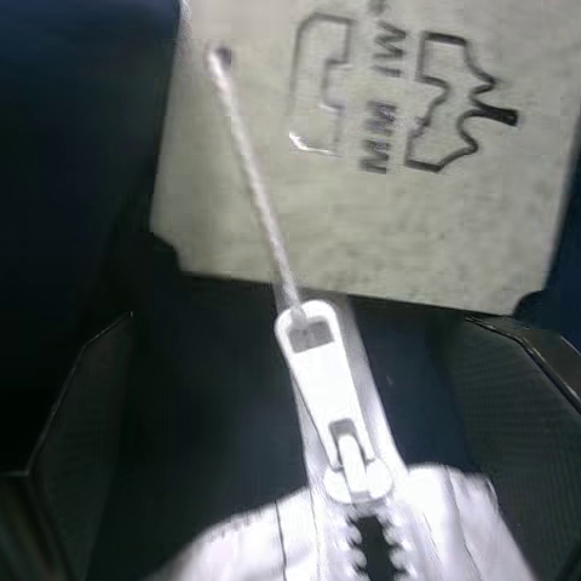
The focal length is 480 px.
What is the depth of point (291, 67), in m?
0.079
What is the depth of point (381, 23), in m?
0.079
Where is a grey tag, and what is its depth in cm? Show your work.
Pixel: (415, 126)
Edges: (170, 104), (572, 159)
Size in the image = sqrt((572 - 170)^2 + (159 - 104)^2) = 406 px
Physical size: about 7.1 cm
Depth = focal length * physical size / size in the image = 480 * 7.1 / 406 = 8.4 cm
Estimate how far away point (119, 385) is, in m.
0.086
